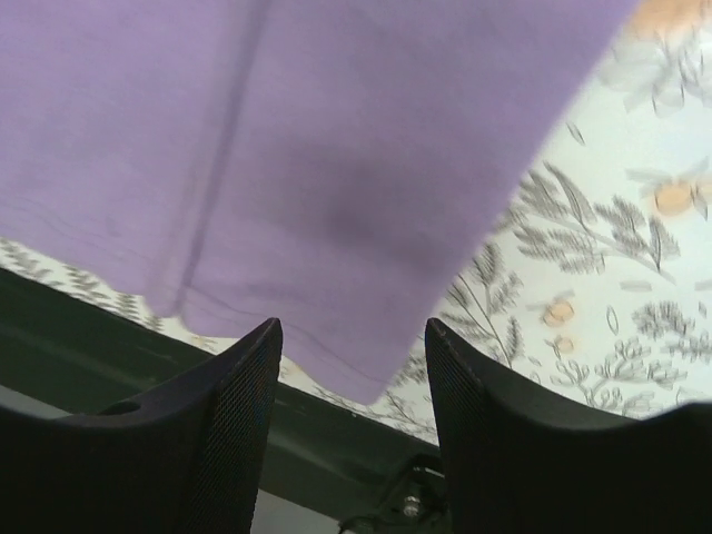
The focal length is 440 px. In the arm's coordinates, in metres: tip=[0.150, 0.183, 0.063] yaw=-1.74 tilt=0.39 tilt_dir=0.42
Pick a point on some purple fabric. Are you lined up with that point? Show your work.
Purple fabric: pixel (303, 161)
Where the gripper would land: (380, 255)
Gap right in the image ≈ -0.032 m
Gap up in the image ≈ 0.040 m
Image right, in the arm's axes = (cos(yaw), sin(yaw)) = (cos(-1.74), sin(-1.74)) = (-0.168, -0.986)
Image up, in the arm's axes = (-sin(yaw), cos(yaw)) = (0.986, -0.168)
Move = gap right × image right + gap up × image up = -0.032 × (-0.168, -0.986) + 0.040 × (0.986, -0.168) = (0.045, 0.025) m
Goal = tip + move = (0.150, 0.183) + (0.045, 0.025) = (0.195, 0.208) m
Length of the move = √(0.045² + 0.025²) = 0.051 m
Lined up (within 0.02 m)? 0.051 ≥ 0.02, so no
